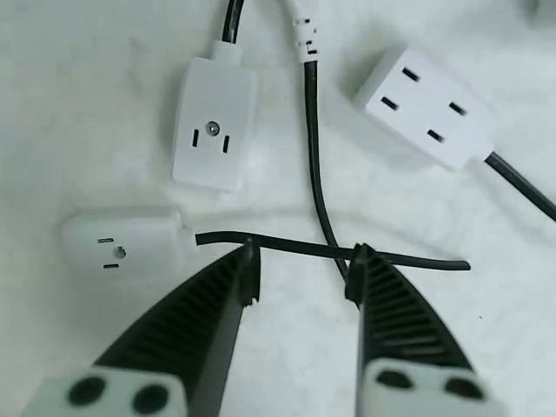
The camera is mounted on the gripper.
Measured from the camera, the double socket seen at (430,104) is 14.6cm away.
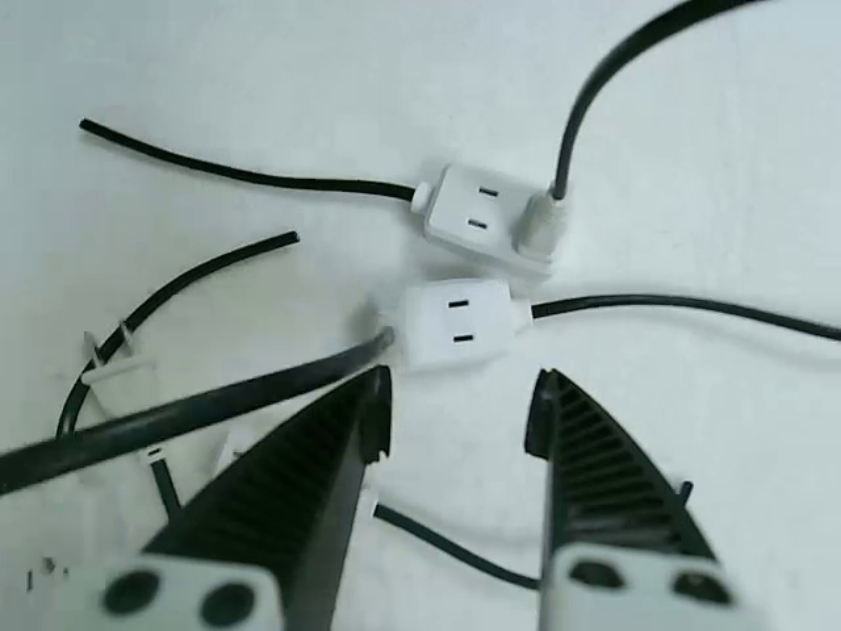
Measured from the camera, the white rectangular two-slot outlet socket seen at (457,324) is 20.0cm away.
